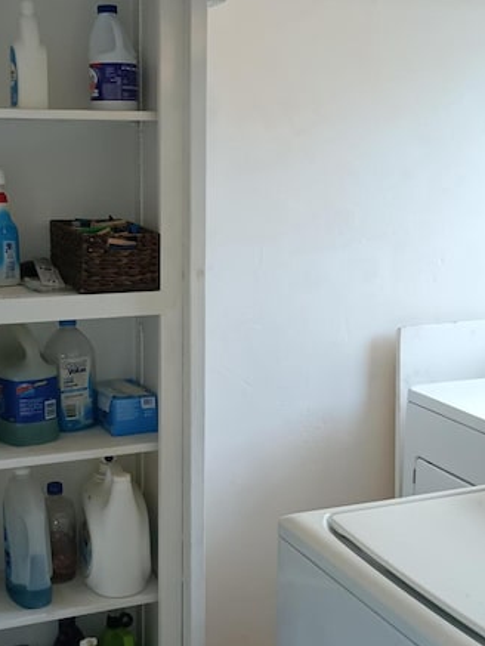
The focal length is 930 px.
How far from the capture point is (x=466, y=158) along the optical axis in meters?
2.62

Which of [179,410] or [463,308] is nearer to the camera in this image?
[179,410]

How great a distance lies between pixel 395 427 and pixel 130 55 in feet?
4.18

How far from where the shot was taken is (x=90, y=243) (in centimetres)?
189

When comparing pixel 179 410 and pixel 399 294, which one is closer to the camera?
pixel 179 410

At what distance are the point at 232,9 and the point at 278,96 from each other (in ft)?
0.78

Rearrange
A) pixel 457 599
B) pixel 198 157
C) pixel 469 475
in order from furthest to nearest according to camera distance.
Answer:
pixel 469 475 > pixel 198 157 > pixel 457 599

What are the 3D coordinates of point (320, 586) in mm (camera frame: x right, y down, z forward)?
(115, 392, 1390)

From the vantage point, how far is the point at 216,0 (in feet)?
6.26

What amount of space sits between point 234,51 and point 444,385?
104 centimetres

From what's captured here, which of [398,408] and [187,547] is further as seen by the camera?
[398,408]

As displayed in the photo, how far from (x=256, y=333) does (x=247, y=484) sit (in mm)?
410

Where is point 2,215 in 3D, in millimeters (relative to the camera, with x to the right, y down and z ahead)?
(-505, -226, 1941)

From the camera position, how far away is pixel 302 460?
2553mm

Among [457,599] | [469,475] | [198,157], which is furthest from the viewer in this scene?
[469,475]

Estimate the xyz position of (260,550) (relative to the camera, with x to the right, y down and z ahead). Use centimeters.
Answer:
(5, 62, 254)

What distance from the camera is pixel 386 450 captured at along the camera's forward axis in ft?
8.72

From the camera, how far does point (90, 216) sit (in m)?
2.16

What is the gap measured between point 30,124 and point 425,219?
112 centimetres

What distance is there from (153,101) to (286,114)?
0.47 meters

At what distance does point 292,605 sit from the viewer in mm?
1473

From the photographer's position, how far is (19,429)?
2.00 metres

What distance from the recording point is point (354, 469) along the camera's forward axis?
2.64 m
